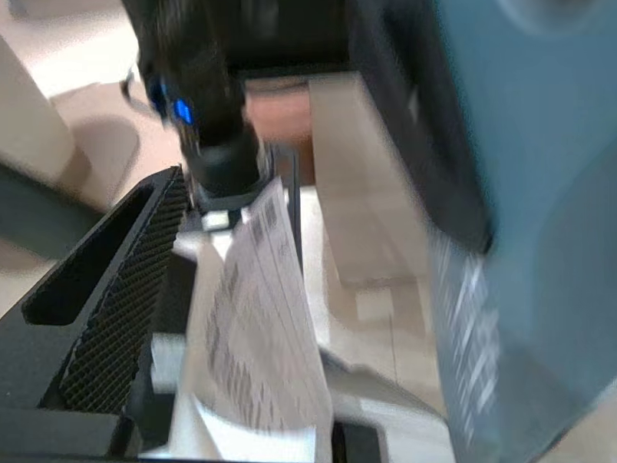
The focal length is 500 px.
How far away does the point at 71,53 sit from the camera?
2028mm

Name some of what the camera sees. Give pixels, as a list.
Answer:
- blue sign (588,168)

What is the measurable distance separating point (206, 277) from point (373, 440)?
0.61 m

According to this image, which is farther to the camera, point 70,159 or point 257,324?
point 70,159

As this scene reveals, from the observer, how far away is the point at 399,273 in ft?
3.62

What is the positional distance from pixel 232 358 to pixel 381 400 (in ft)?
1.81

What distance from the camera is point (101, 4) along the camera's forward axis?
6.944 feet

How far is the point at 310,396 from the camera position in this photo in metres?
0.43

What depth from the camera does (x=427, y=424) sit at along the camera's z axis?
738mm

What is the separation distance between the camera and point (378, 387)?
0.79 meters

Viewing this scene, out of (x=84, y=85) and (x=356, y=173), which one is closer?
(x=356, y=173)

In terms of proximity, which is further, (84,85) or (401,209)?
(84,85)

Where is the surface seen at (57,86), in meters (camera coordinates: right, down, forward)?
(-0.967, -0.558, 1.903)

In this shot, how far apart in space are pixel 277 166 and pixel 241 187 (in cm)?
6.4

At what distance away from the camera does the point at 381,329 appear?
3.532 ft

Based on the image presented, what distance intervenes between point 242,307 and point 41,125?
1.38 metres

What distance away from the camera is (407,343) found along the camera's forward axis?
1037 mm

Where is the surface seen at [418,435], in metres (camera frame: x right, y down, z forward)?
(0.163, 0.304, 0.740)
